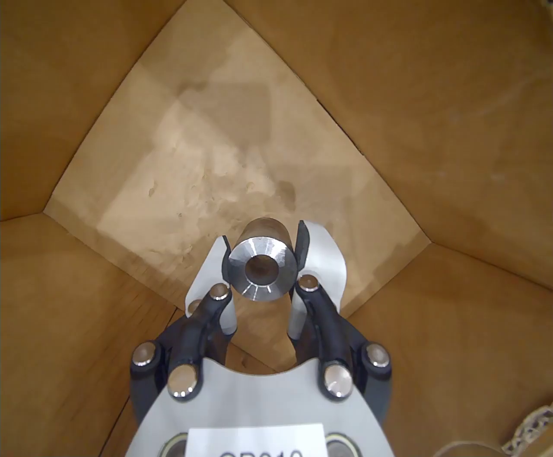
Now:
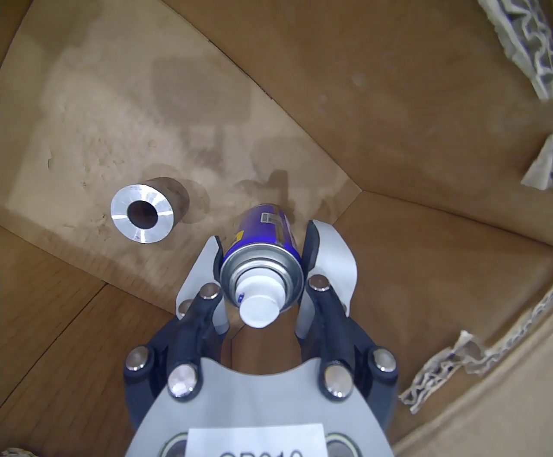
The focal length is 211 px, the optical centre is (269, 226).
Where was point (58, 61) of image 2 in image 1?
[177, 100]
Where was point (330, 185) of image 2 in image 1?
[403, 236]
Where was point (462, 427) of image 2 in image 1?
out of view
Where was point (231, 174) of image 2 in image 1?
[315, 219]
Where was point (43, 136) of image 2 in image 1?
[150, 167]
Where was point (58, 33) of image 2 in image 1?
[180, 73]
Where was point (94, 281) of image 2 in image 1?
[168, 304]
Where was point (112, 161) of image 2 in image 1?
[211, 197]
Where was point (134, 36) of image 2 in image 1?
[252, 89]
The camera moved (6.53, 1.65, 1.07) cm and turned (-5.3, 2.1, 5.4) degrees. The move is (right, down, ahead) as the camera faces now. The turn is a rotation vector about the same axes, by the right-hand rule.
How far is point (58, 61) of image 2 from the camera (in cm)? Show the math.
In image 1: (177, 100)
Lens distortion: too large to triangulate
Depth by eye: about 13.2 cm
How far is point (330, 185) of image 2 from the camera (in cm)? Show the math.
In image 1: (403, 236)
Lens distortion: small
With the camera's turn undone = (403, 236) rotated by (5.3, -2.1, -5.4) degrees = (392, 204)
Shift in x = 392 - 330 = 62 px
Pixels from centre = 392 - 269 = 123 px
Depth = (focal length * move right - pixels from centre * move ahead) / shift = (211 * 6.53 - 123 * 1.07) / 62 = (1377.83 - 131.61) / 62 = 1246.22 / 62 = 20.1 cm
